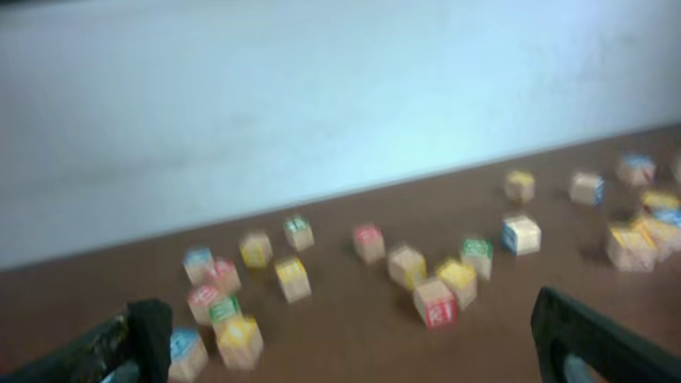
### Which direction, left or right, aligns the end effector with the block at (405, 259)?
right

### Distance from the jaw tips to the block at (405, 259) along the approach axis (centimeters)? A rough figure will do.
26

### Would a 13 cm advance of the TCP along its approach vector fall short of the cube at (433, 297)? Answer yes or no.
Yes

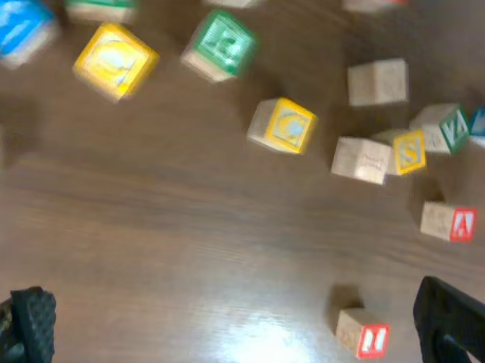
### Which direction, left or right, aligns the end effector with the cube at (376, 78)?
right

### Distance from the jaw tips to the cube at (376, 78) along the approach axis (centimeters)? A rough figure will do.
19

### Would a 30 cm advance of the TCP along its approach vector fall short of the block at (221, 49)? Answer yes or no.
No

